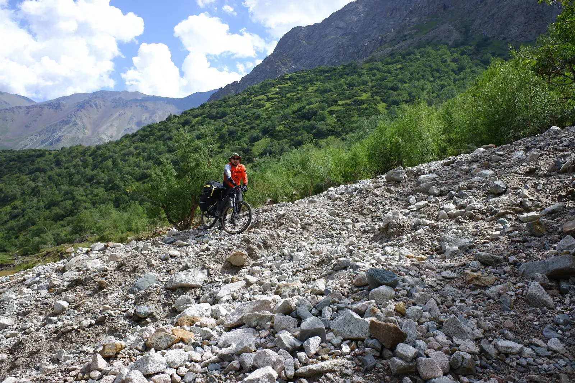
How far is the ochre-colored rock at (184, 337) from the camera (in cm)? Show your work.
Endpoints: (171, 329), (188, 342)
Real size ≈ 27.6 cm
Size in pixels = √((188 - 171)² + (342 - 329)²) = 21 px
Focal length ≈ 300 px
Distance = focal length · real size / size in pixels = 300 · 27.6 / 21 = 394.3 cm
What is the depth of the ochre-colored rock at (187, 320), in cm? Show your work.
Endpoints: (176, 321), (199, 320)
Real size ≈ 34.1 cm
Size in pixels = √((199 - 176)² + (321 - 320)²) = 23 px
Distance = focal length · real size / size in pixels = 300 · 34.1 / 23 = 444.8 cm
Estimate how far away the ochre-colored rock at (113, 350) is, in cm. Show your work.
Endpoints: (100, 351), (124, 347)
Real size ≈ 33.1 cm
Size in pixels = √((124 - 100)² + (351 - 347)²) = 24 px
Distance = focal length · real size / size in pixels = 300 · 33.1 / 24 = 413.8 cm
